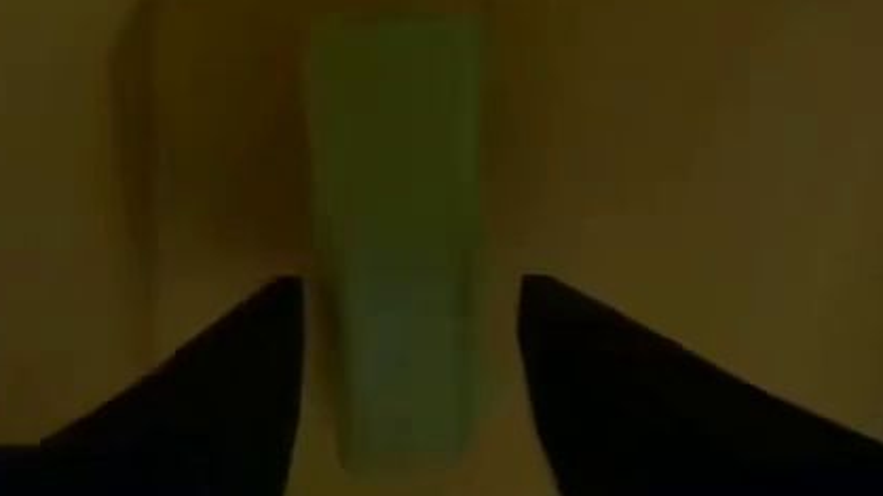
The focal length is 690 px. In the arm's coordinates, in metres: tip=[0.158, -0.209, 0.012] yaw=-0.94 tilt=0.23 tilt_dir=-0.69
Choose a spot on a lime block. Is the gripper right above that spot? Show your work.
Lime block: at (396, 233)
Where the gripper would land: (397, 293)
Offset right in the picture ≈ 0.000 m
Offset up in the picture ≈ 0.011 m
Picture right, in the arm's axes = (cos(yaw), sin(yaw)) = (cos(-0.94), sin(-0.94)) = (0.590, -0.808)
Picture up, in the arm's axes = (-sin(yaw), cos(yaw)) = (0.808, 0.590)
Move = offset right * picture right + offset up * picture up = 0.000 * (0.590, -0.808) + 0.011 * (0.808, 0.590) = (0.009, 0.006) m
New position = tip + move = (0.158, -0.209) + (0.009, 0.006) = (0.167, -0.203) m
Length of the move = sqrt(0.009^2 + 0.006^2) = 0.011 m
Lined up (within 0.02 m)? 0.011 < 0.02, so yes
